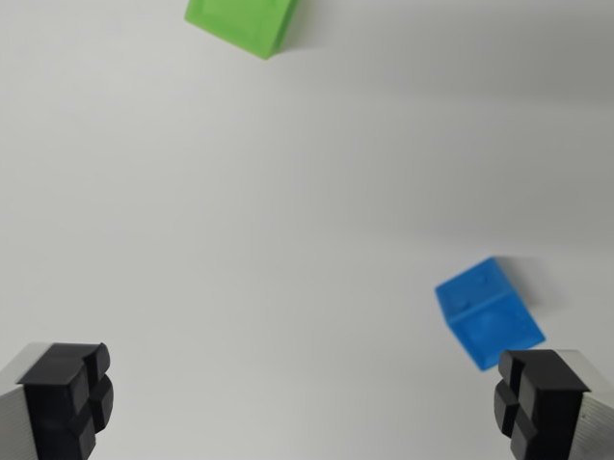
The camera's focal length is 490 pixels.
Q: Need depth of the green cube from the camera. Write n/a for anything that's not in the picture.
A: Around 292 mm
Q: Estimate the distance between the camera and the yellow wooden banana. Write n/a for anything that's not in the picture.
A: n/a
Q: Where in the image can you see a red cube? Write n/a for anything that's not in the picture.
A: n/a
Q: What is the depth separation between pixel <229, 28> and the blue cube at pixel <488, 311>, the farther of the two? Write n/a for anything that's not in the picture.
A: Around 68 mm
